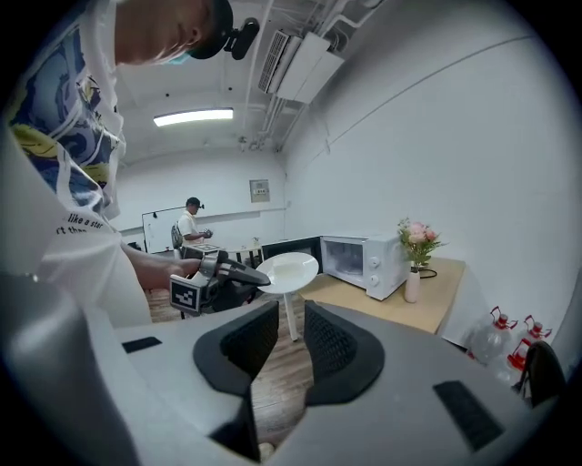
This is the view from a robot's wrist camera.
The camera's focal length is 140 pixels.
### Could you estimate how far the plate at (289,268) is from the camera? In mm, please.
The depth is 314 millimeters.

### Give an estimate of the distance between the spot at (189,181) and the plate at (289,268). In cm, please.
Straight line: 342.3 centimeters.

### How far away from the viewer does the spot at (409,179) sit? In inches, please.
I'd estimate 34.8 inches.

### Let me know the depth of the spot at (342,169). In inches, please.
Maybe 62.9 inches.

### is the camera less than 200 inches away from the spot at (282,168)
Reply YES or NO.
YES

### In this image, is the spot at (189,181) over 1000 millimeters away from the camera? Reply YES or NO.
YES

